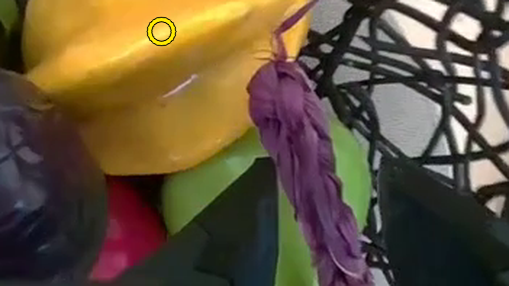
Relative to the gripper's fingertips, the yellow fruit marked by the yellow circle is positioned 0.04 meters left, 0.03 meters up and 0.01 meters forward.
